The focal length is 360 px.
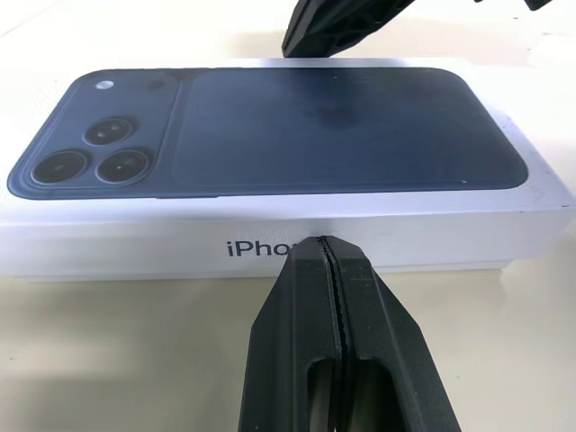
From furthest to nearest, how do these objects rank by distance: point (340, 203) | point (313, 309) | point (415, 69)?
point (415, 69), point (340, 203), point (313, 309)

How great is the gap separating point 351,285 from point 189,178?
0.057 m

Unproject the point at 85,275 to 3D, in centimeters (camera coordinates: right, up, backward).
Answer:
(-6.7, -1.9, -11.7)

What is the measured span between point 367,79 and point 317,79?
20 mm

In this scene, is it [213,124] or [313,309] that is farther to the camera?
[213,124]

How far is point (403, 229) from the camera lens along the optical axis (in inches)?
3.92

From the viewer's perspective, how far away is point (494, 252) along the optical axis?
112 millimetres

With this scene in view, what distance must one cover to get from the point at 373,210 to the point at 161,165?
0.063 metres

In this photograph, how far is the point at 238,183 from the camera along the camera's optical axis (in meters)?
0.099

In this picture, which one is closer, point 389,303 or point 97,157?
point 389,303

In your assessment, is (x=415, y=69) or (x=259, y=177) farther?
(x=415, y=69)

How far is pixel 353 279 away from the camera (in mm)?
71

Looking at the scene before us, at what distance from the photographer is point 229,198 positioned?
0.096 m

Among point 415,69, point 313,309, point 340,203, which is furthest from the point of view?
point 415,69

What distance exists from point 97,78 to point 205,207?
8.6 centimetres

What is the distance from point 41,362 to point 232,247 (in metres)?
0.067

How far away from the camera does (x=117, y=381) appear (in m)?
0.102

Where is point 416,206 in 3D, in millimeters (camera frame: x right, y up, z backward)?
(35, 3, -96)

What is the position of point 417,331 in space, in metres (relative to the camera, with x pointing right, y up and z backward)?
(0.023, -0.020, -0.063)

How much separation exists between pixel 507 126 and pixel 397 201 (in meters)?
0.060

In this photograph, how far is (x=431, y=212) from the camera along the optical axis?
0.311 feet

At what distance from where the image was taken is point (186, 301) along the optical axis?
4.53 inches

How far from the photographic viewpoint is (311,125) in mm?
119
